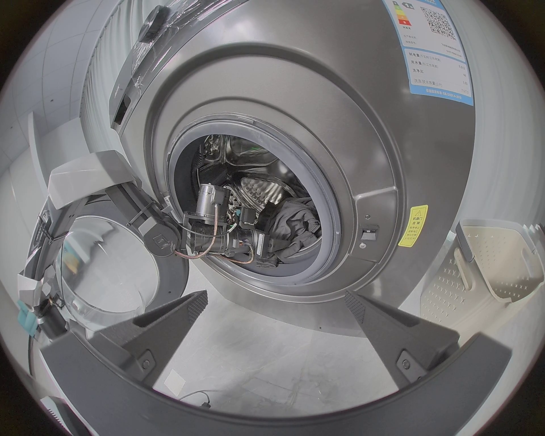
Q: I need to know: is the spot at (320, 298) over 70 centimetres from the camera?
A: No
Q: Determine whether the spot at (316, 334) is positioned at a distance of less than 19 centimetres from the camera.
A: No
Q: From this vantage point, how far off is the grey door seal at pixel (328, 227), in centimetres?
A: 16.3 centimetres
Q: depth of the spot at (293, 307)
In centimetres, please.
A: 34.9 centimetres
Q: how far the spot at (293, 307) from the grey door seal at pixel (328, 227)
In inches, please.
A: 11.5 inches
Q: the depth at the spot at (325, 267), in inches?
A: 8.2 inches
